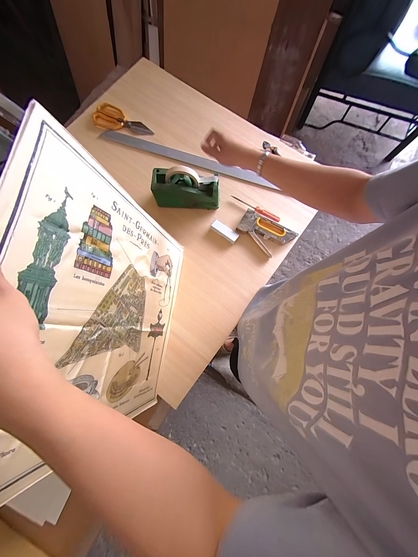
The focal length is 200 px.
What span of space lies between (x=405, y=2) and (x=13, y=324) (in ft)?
6.992

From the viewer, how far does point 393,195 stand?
0.921 feet

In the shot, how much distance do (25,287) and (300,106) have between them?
6.538 ft

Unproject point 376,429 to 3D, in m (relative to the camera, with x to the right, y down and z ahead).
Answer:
(0.145, 0.131, 0.175)

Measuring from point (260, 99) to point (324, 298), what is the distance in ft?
4.830

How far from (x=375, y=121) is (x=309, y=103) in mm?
721

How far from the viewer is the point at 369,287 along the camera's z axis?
0.783 ft

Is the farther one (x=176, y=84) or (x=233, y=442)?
(x=233, y=442)

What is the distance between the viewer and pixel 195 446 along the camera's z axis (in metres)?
1.174

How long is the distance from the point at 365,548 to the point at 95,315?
1.229 feet

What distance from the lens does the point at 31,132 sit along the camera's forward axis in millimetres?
229

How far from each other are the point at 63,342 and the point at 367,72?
2126 millimetres

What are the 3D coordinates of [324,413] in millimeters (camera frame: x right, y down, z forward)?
(133, 156, 234)

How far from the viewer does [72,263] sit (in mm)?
286

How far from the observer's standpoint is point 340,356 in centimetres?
23.8

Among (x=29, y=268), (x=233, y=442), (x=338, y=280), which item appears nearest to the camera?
(x=29, y=268)

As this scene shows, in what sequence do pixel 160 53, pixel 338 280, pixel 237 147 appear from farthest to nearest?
pixel 160 53 → pixel 237 147 → pixel 338 280

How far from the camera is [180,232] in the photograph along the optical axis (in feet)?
2.120

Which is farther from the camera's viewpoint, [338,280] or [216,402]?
[216,402]

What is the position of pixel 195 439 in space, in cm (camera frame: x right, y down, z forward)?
(-8.0, 95.3, 120.3)

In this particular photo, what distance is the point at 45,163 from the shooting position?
0.244m

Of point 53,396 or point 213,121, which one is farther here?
point 213,121

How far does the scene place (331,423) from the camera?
0.222 meters
